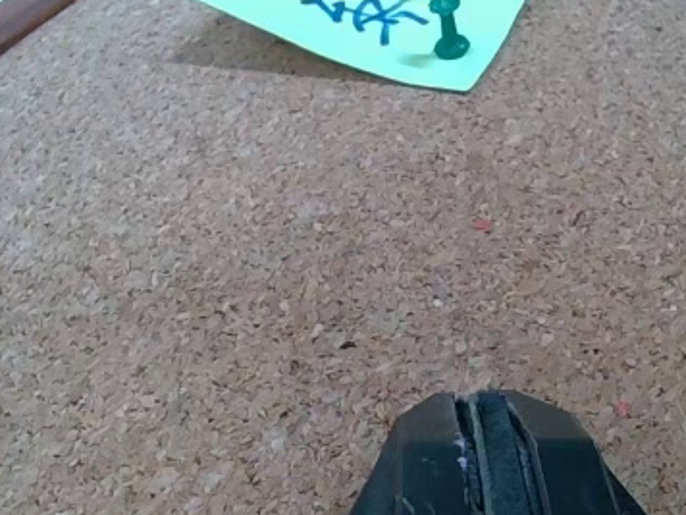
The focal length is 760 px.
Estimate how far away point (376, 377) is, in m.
0.118
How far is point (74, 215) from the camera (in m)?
0.151
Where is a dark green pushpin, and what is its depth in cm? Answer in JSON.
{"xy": [451, 47], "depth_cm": 17.3}
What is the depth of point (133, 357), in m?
0.126
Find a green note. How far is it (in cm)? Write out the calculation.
Location: (357, 10)
Edges: (208, 5), (510, 27)
Size in the image = √((510 - 208)² + (27 - 5)²) = 303 px
True size ≈ 7.8 cm
Depth = focal length × true size / size in the image = 760 × 7.8 / 303 = 19.6 cm
